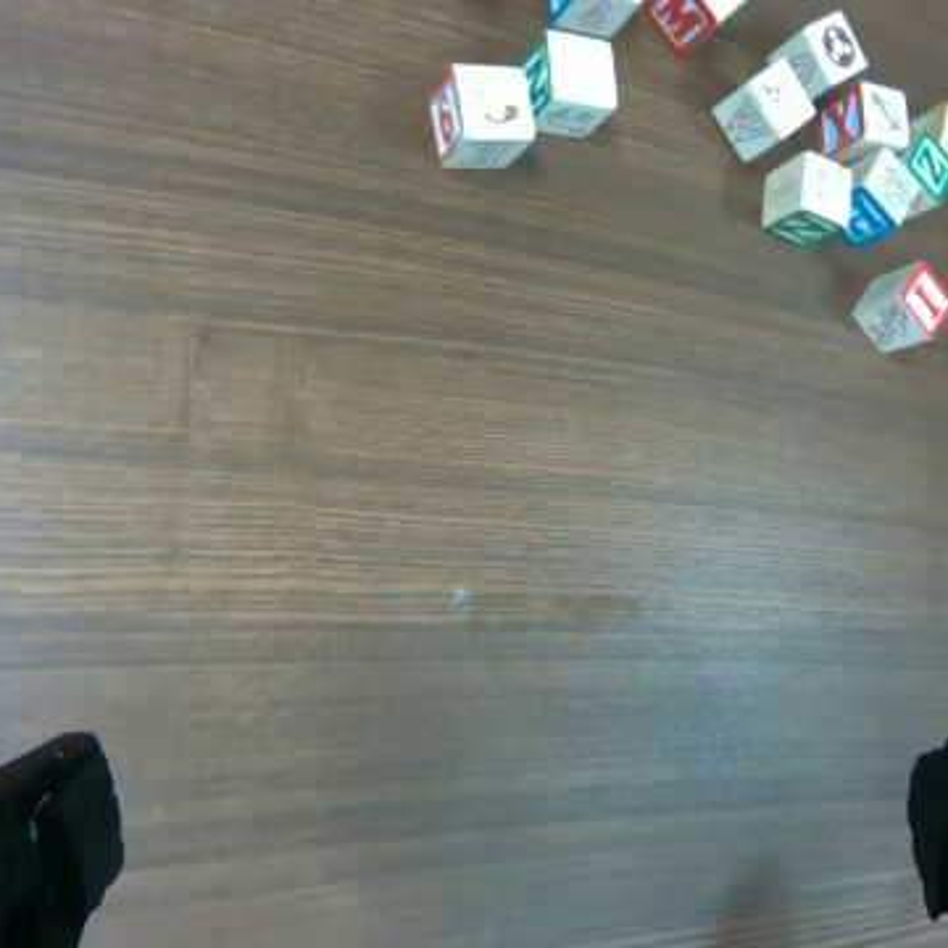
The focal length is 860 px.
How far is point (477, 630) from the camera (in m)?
0.333
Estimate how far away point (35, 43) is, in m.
0.288
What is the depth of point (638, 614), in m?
0.365
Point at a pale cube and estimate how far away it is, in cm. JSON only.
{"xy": [483, 104], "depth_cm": 33.0}
